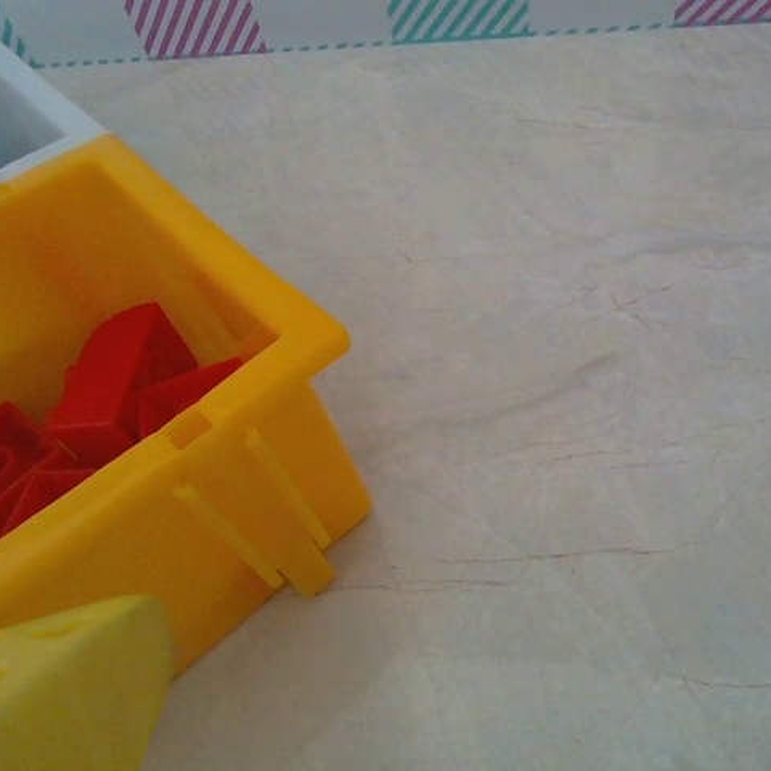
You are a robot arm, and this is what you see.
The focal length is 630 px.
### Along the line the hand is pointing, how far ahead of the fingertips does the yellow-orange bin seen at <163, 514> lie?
Roughly 2.8 cm.

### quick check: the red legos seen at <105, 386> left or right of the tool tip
Left, judging by the image.

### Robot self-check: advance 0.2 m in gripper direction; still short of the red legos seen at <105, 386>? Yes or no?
no

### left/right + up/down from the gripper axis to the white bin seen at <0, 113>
The gripper should go 18.4 cm left and 6.1 cm up.

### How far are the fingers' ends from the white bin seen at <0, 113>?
Approximately 27.3 cm.

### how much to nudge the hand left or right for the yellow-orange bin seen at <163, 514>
Should be 6.0 cm left.

